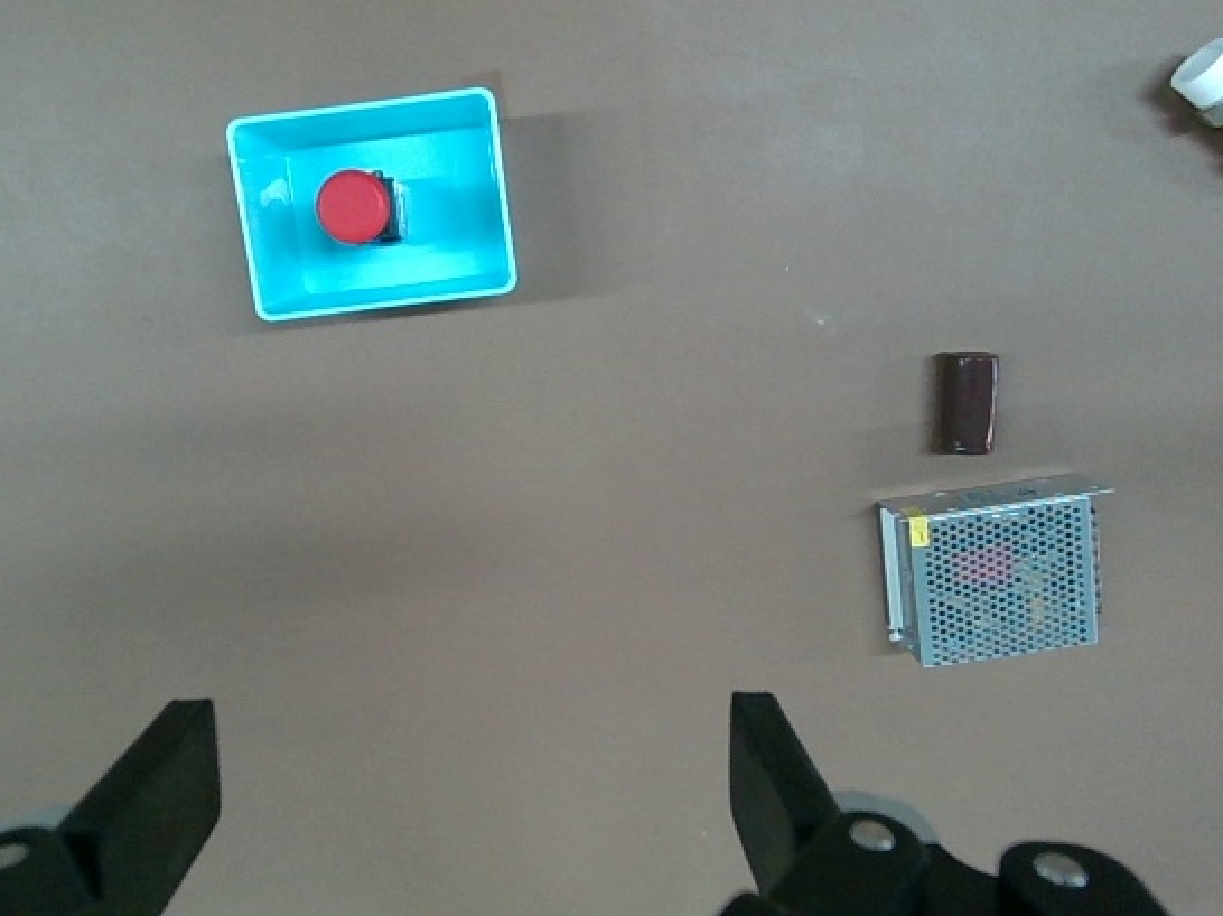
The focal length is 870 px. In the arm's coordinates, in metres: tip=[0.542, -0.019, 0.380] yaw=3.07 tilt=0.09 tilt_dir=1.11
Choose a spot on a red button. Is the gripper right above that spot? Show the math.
Red button: at (355, 198)
Spot straight below the gripper: (538, 381)
Gap right in the picture ≈ -0.091 m
Gap up in the picture ≈ 0.111 m
Picture right, in the arm's axes = (cos(yaw), sin(yaw)) = (cos(3.07), sin(3.07)) = (-0.997, 0.072)
Picture up, in the arm's axes = (-sin(yaw), cos(yaw)) = (-0.072, -0.997)
Move = gap right × picture right + gap up × picture up = -0.091 × (-0.997, 0.072) + 0.111 × (-0.072, -0.997) = (0.083, -0.117) m
Goal = tip + move = (0.542, -0.019) + (0.083, -0.117) = (0.625, -0.136) m
Length of the move = √(0.083² + (-0.117)²) = 0.143 m
Lined up (within 0.02 m)? 0.143 ≥ 0.02, so no
